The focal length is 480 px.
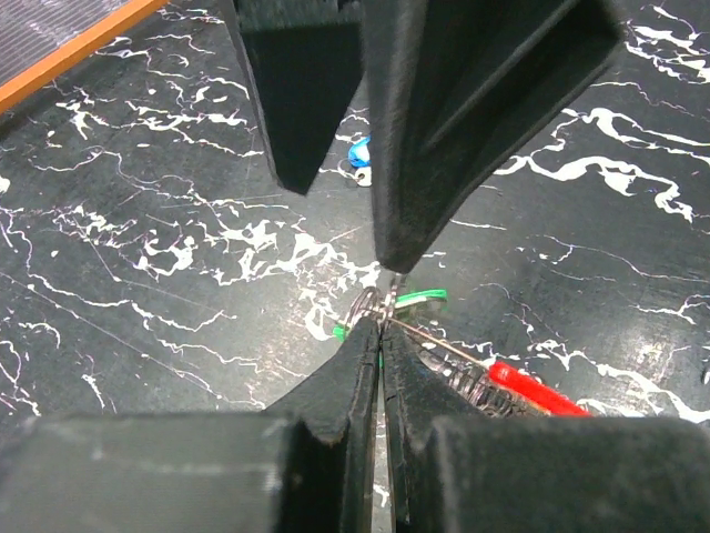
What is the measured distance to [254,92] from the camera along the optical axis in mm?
143

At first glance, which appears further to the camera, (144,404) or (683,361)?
(144,404)

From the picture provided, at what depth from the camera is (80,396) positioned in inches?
11.53

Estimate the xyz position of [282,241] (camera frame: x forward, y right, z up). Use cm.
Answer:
(31.2, -4.6, 1.6)

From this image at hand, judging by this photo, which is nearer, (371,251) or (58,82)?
(371,251)

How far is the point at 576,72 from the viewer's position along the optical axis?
109mm

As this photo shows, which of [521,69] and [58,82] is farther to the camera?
[58,82]

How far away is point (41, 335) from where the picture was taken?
32.0cm

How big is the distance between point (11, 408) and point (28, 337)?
4.5cm

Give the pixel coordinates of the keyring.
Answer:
[362, 303]

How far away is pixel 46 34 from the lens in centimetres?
46.7

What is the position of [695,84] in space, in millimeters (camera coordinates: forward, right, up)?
(296, 222, 119)

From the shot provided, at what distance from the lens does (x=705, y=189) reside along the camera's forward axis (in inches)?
10.35

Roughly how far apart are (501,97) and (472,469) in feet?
0.34

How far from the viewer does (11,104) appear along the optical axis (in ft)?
1.35

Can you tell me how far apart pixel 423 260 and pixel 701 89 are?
0.707 ft

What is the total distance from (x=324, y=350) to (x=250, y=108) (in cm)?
20.8

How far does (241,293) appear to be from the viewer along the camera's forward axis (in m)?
0.30
